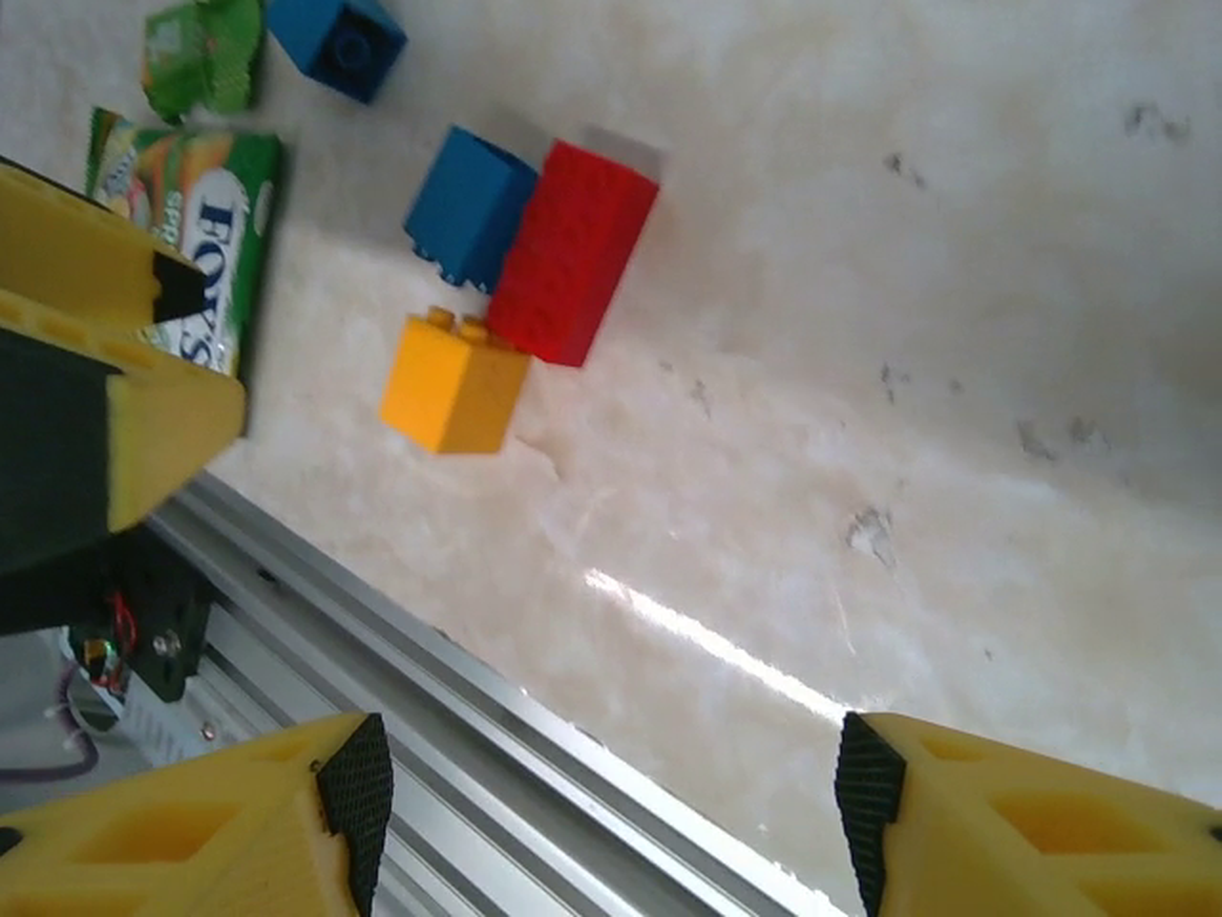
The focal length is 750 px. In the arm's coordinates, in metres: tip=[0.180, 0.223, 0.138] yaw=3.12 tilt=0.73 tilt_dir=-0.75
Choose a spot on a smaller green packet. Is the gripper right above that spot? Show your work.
Smaller green packet: at (203, 54)
Going straight down, the gripper lands at: (879, 599)
Error right in the image ~ -0.294 m
Error up in the image ~ 0.230 m
Image right, in the arm's axes = (cos(yaw), sin(yaw)) = (cos(3.12), sin(3.12)) = (-1.000, 0.022)
Image up, in the arm's axes = (-sin(yaw), cos(yaw)) = (-0.022, -1.000)
Move = error right * image right + error up * image up = -0.294 * (-1.000, 0.022) + 0.230 * (-0.022, -1.000) = (0.289, -0.236) m
Goal = tip + move = (0.180, 0.223) + (0.289, -0.236) = (0.469, -0.013) m
Length of the move = sqrt(0.289**2 + (-0.236)**2) = 0.373 m
Lined up (within 0.02 m)? 0.373 >= 0.02, so no
